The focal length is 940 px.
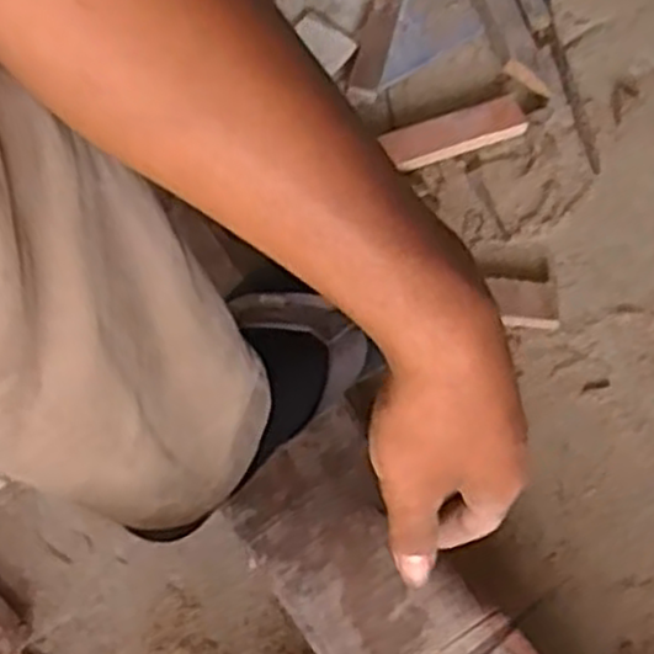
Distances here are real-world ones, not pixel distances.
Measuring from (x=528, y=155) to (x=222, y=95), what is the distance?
0.654 m

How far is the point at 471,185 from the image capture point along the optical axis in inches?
33.30

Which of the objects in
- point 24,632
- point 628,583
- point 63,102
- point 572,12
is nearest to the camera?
point 63,102

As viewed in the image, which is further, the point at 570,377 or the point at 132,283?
the point at 570,377

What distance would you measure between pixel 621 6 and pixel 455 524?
2.242 ft

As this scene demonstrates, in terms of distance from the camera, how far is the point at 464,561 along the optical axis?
756 mm

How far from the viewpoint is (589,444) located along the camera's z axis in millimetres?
780

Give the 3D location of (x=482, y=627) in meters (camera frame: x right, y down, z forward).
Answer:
(0.101, 0.197, 0.618)

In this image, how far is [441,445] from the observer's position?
0.356m

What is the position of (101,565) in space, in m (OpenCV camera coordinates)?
(-0.171, 0.181, 0.699)

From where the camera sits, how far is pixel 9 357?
0.945 ft

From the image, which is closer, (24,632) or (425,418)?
(425,418)

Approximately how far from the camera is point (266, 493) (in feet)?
2.124

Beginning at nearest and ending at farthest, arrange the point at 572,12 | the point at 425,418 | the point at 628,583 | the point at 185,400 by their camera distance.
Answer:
the point at 425,418
the point at 185,400
the point at 628,583
the point at 572,12

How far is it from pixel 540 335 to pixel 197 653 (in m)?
0.380

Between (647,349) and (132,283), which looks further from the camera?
(647,349)

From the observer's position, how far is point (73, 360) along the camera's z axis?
13.24 inches

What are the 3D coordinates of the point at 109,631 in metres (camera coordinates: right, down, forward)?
(-0.163, 0.227, 0.689)

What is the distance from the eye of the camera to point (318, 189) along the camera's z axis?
0.281m

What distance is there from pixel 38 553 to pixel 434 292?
497 mm

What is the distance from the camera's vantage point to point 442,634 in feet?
2.042

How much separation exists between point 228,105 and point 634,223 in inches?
26.61
